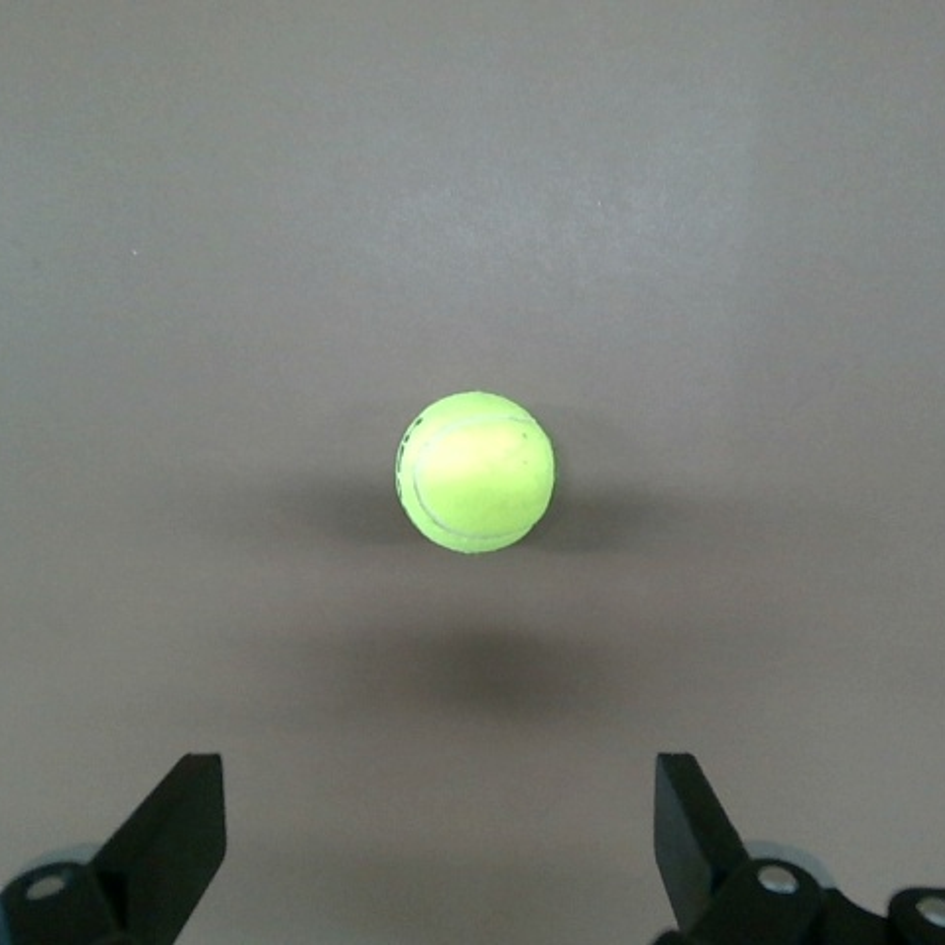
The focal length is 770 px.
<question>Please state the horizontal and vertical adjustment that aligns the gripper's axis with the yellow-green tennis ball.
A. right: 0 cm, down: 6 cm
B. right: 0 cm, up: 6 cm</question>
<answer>B.</answer>
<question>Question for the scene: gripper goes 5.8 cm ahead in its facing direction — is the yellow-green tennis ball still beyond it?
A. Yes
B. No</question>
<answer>A.</answer>
